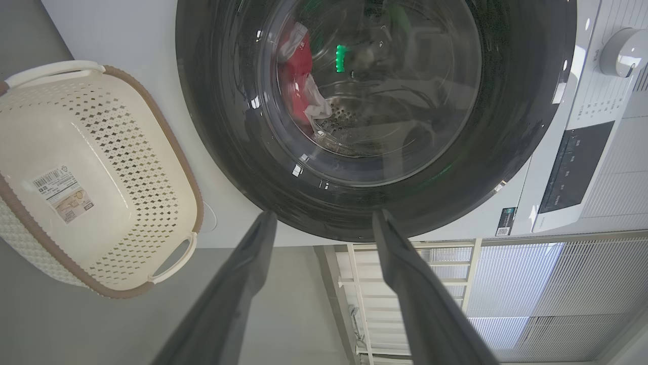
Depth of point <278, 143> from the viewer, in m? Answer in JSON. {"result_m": 0.439}
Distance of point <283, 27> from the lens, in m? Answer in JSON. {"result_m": 0.359}
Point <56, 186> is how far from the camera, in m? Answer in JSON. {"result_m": 0.354}
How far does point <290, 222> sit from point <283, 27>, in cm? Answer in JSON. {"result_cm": 31.2}
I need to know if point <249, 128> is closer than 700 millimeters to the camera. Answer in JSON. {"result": true}
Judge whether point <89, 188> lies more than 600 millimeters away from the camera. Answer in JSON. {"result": false}
